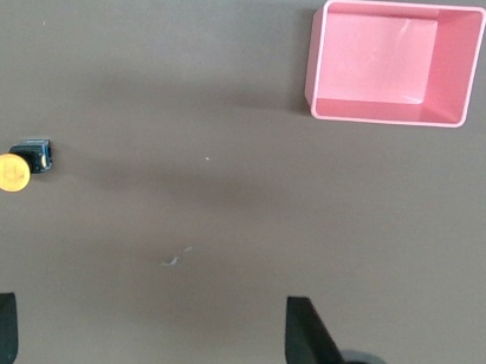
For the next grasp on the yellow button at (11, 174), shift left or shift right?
left

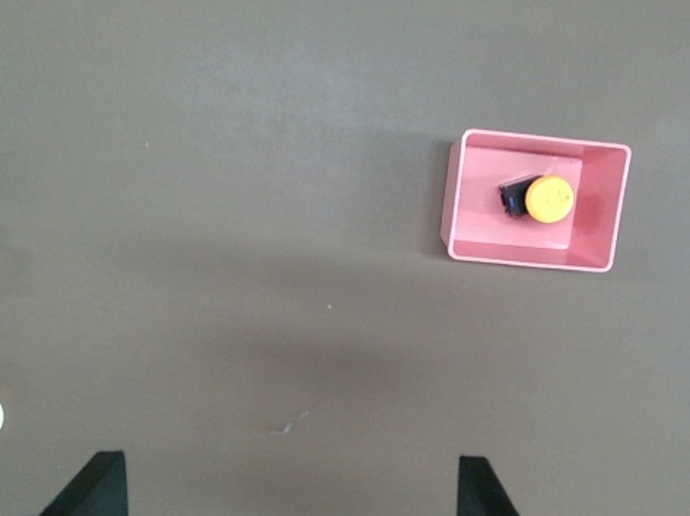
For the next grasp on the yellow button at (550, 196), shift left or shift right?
right

